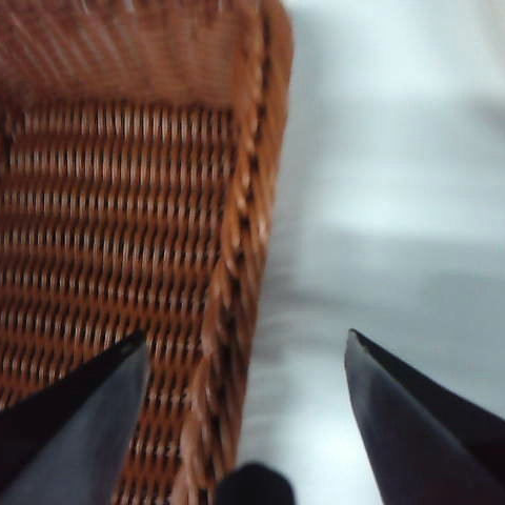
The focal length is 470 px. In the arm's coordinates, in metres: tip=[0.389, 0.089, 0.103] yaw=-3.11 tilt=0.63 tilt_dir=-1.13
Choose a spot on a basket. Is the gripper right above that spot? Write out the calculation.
Basket: pixel (89, 152)
Spot straight below the gripper: (295, 344)
Offset right in the image ~ -0.102 m
Offset up in the image ~ 0.096 m
Image right, in the arm's axes = (cos(yaw), sin(yaw)) = (cos(-3.11), sin(-3.11)) = (-1.000, -0.032)
Image up, in the arm's axes = (-sin(yaw), cos(yaw)) = (0.032, -1.000)
Move = offset right * image right + offset up * image up = -0.102 * (-1.000, -0.032) + 0.096 * (0.032, -1.000) = (0.105, -0.093) m
Target = tip + move = (0.389, 0.089) + (0.105, -0.093) = (0.494, -0.004) m
Length of the move = sqrt(0.105**2 + (-0.093)**2) = 0.140 m
Lined up (within 0.02 m)? 0.140 >= 0.02, so no
